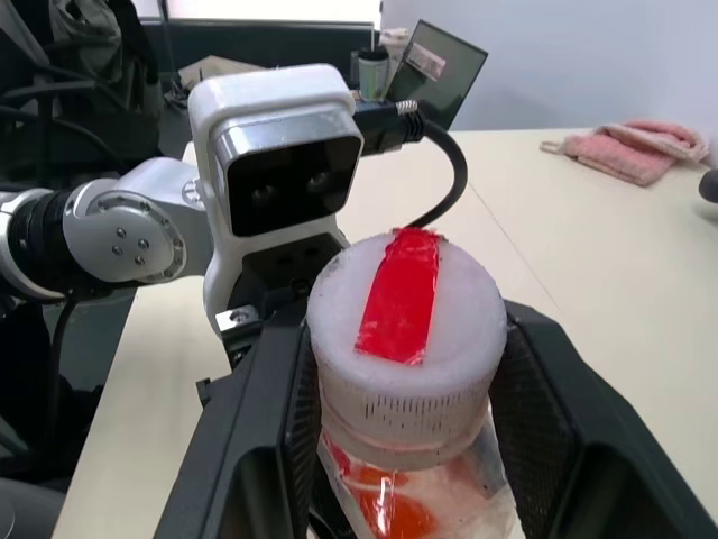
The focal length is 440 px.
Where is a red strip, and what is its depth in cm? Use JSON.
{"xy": [399, 303], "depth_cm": 7.9}
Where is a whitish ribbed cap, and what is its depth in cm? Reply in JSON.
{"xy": [399, 416], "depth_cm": 7.4}
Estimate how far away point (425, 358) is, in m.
0.072
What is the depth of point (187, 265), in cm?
24.5
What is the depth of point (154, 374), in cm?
33.7
